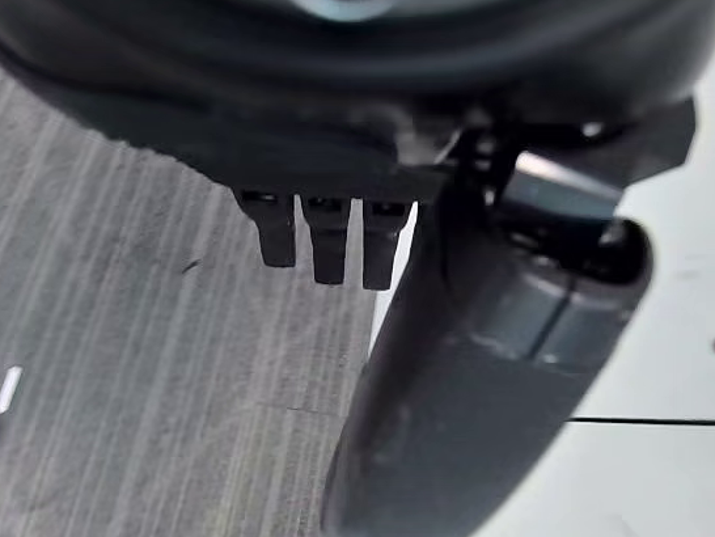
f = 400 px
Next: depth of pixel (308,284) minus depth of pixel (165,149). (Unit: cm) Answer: 55.7
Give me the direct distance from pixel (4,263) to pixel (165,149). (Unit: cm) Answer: 55.2
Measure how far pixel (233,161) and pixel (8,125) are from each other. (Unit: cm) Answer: 61.7
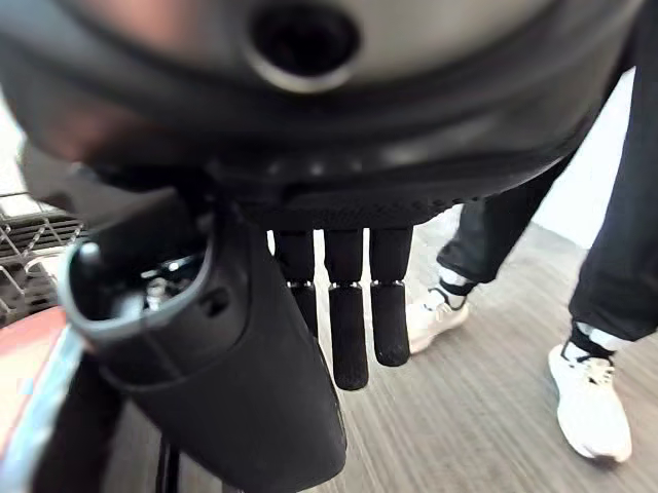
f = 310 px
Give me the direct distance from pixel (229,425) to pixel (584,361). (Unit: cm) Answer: 79.0
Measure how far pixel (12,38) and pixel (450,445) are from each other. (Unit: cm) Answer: 69.5
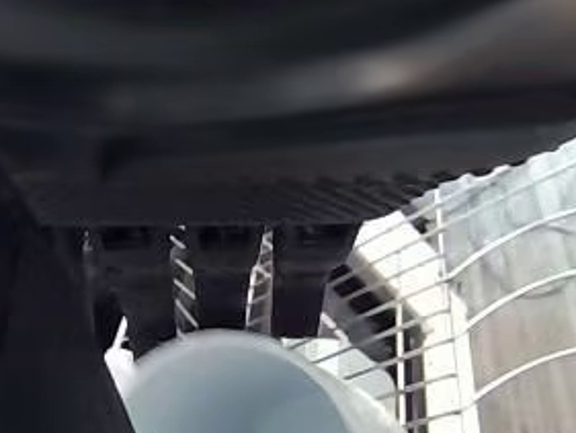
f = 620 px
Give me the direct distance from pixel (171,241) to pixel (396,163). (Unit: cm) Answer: 8.9
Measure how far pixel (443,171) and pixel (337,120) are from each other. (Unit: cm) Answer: 1.8
